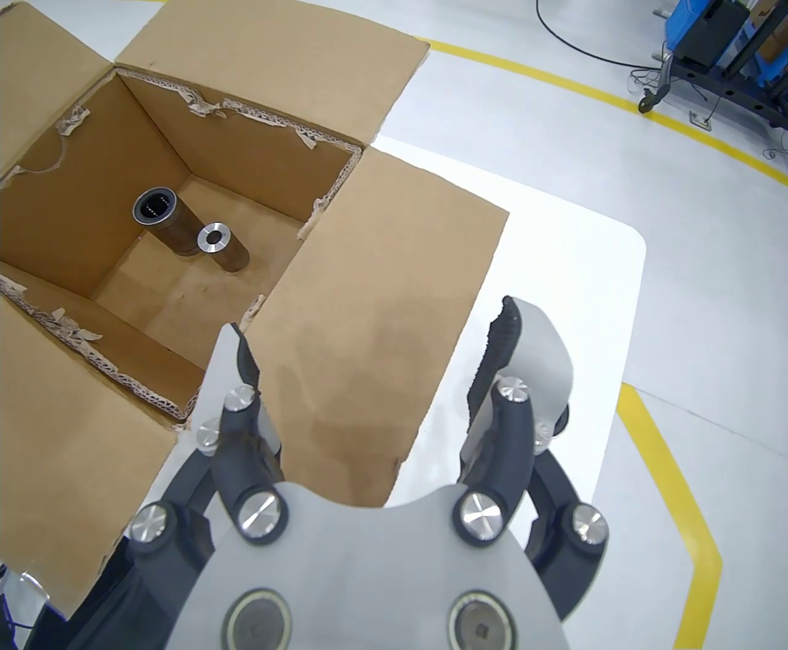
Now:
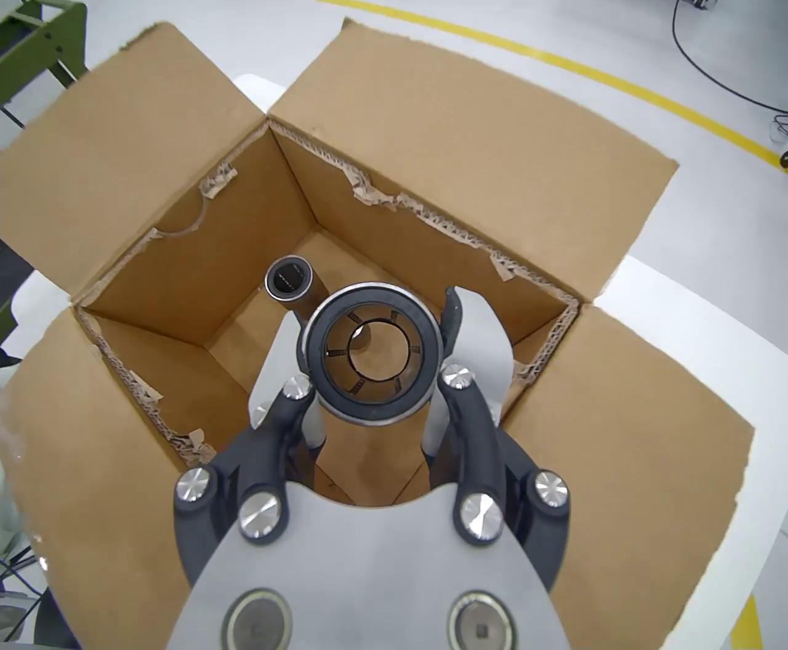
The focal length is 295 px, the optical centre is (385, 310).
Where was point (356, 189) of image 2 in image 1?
[191, 106]
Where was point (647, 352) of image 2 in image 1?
[412, 170]
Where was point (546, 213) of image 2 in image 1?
[330, 90]
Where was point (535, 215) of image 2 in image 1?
[322, 93]
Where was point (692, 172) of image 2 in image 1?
[562, 128]
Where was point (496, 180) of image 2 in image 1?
[292, 74]
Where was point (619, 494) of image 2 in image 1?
[394, 261]
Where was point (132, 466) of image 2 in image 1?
[1, 334]
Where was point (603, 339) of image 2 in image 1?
[378, 166]
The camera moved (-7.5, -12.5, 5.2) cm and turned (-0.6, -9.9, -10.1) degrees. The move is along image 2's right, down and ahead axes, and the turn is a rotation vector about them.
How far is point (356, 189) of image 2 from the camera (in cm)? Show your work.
Match in image 1: (191, 106)
Lens distortion: too large to triangulate
Depth ≈ 23.7 cm
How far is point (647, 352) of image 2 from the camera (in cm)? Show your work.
Match in image 1: (412, 170)
Lens distortion: too large to triangulate
Depth ≈ 15.9 cm
